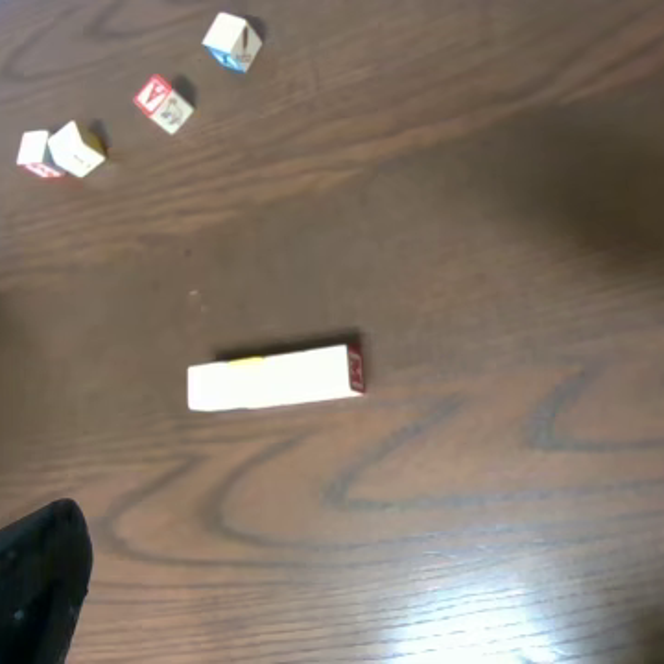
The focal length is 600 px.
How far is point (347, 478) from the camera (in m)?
0.40
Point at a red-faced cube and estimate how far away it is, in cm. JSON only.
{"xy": [163, 104], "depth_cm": 48.2}
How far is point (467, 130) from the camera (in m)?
0.42
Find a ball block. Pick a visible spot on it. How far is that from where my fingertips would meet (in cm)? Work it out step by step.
Where the fingertips would meet: pixel (371, 549), depth ~ 9.5 cm
Ball block: pixel (76, 148), depth ~ 50.1 cm
Ahead = object depth - fingertip depth = 50.1 - 9.5 = 40.6 cm
Right of the fingertips ~ -24.9 cm
Down from the fingertips ~ -18.7 cm
Straight-line distance = sqrt(ahead**2 + right**2 + down**2) = sqrt(40.6**2 + (-24.9)**2 + (-18.7)**2) = 51.2 cm
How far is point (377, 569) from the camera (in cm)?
38.0
